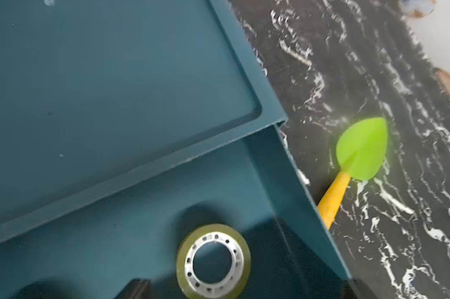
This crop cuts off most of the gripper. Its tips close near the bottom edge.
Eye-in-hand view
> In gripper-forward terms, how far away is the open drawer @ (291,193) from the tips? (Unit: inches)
3.2 in
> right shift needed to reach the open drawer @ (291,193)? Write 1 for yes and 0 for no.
1
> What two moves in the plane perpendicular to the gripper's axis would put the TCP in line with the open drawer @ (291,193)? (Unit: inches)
right: 1.0 in, then down: 1.0 in
